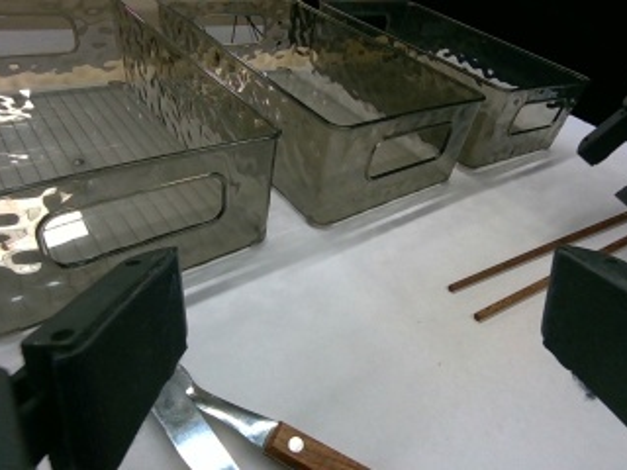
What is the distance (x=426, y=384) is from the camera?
0.687ft

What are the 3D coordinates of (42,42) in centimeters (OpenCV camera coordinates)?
(-22.3, -15.9, 35.7)

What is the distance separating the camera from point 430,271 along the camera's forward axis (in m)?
0.274

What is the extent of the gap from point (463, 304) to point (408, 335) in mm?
48

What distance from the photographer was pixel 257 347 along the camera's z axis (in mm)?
212

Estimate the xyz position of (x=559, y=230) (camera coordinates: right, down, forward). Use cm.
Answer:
(19.9, -0.4, 33.5)

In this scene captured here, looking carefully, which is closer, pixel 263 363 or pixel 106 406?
pixel 106 406

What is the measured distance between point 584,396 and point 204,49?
13.53 inches

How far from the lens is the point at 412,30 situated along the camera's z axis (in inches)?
22.47

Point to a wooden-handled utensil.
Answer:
(312, 453)

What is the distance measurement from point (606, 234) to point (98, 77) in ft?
1.529

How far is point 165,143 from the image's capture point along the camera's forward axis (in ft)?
1.117

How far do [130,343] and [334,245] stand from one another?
213 mm

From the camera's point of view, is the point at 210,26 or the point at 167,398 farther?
the point at 210,26

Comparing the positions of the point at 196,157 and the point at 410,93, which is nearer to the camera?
the point at 196,157

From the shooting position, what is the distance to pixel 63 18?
1.168 feet

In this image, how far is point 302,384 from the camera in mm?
200

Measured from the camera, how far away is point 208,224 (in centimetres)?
23.0
